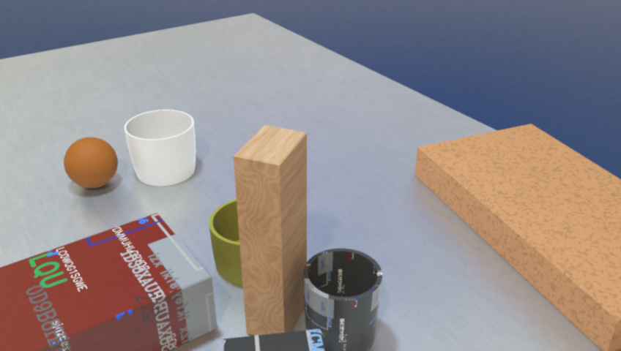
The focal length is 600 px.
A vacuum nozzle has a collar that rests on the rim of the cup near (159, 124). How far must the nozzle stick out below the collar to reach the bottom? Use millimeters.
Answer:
Around 44 mm
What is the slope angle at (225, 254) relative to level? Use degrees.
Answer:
Around 89°
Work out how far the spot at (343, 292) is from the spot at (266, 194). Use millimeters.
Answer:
Around 102 mm
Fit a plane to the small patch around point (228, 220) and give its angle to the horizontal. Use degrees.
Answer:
Around 88°
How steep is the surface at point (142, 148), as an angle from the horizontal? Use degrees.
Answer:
Around 89°
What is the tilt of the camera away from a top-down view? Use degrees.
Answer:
Around 59°
